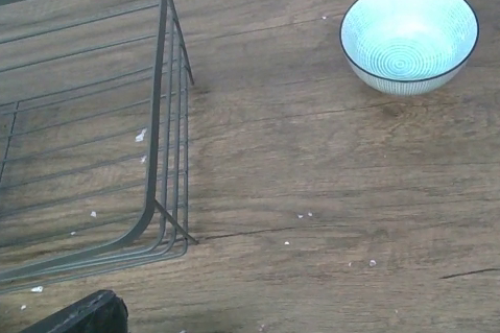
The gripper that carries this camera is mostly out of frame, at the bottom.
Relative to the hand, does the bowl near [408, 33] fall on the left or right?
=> right
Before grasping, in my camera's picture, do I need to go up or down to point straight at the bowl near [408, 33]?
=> up
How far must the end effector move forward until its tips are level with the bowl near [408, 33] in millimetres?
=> 328
